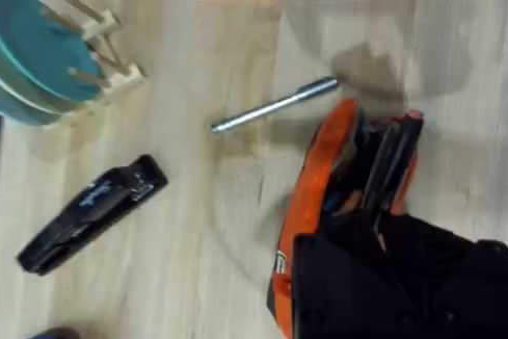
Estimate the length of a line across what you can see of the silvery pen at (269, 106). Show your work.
True size: about 14.2 cm
Edge pixels: (211, 130), (337, 80)
Apparent size = sqrt((337 - 211)^2 + (130 - 80)^2) = 136 px
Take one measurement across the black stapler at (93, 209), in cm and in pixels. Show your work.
True size: about 17.6 cm
Edge pixels: (20, 265), (156, 163)
Apparent size = sqrt((156 - 20)^2 + (265 - 163)^2) = 170 px
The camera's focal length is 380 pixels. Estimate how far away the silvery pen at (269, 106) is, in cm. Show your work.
Distance from the camera = focal length * true size / apparent size = 380 * 14.2 / 136 = 39.7 cm
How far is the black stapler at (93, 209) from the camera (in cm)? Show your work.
Distance from the camera = focal length * true size / apparent size = 380 * 17.6 / 170 = 39.3 cm
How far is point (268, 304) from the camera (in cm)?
39.7
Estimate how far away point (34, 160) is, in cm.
43.8
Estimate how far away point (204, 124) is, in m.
0.412
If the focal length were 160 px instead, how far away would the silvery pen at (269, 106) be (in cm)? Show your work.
Distance from the camera = focal length * true size / apparent size = 160 * 14.2 / 136 = 16.7 cm
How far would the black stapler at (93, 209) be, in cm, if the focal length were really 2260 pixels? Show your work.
Distance from the camera = focal length * true size / apparent size = 2260 * 17.6 / 170 = 234.0 cm
